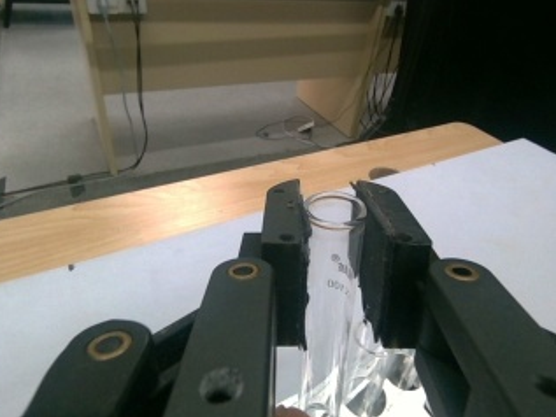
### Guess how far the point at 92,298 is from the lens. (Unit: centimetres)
The camera is 26.9 centimetres from the point at 92,298.

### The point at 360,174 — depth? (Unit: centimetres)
Estimated at 46.6 centimetres.

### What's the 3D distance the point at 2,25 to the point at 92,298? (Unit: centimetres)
They're about 378.3 centimetres apart.

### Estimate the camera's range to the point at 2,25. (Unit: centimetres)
It's about 306.2 centimetres away.

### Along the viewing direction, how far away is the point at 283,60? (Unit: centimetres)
162.7 centimetres.

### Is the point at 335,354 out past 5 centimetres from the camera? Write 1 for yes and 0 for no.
1

